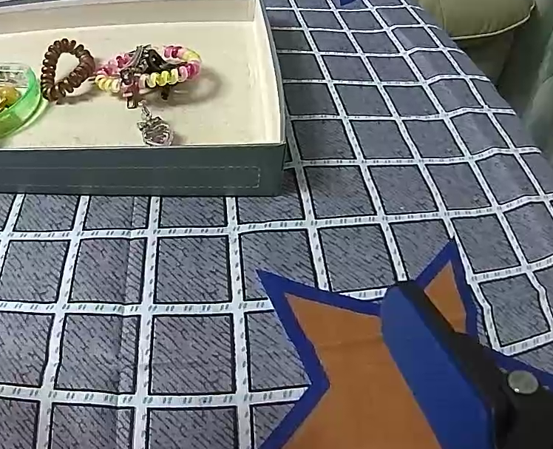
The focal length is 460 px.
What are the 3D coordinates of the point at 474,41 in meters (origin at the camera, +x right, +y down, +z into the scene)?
(0.366, -0.305, 0.710)

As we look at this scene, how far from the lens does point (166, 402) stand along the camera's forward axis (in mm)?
167

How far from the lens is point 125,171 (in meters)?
0.217

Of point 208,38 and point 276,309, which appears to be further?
point 208,38

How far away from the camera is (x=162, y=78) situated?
0.263m

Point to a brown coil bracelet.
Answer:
(65, 70)

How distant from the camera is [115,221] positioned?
0.722ft

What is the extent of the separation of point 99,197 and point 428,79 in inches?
10.15

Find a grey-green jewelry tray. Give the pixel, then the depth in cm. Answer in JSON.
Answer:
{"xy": [67, 174], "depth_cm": 21.6}

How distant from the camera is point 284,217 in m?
0.231

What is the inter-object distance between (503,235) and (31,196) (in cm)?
26.7

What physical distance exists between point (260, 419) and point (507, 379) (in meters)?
0.112

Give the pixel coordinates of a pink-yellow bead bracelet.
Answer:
(177,73)

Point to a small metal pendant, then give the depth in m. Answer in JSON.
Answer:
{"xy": [154, 129], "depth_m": 0.260}

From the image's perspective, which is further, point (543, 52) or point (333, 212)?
point (543, 52)

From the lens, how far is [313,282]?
0.210 meters

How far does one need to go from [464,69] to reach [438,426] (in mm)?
326

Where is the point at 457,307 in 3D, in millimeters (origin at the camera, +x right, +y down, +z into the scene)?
(88, 41, 205)

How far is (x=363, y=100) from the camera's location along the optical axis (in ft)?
1.009

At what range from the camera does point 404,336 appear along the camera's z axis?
104 mm

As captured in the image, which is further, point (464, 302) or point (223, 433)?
point (464, 302)
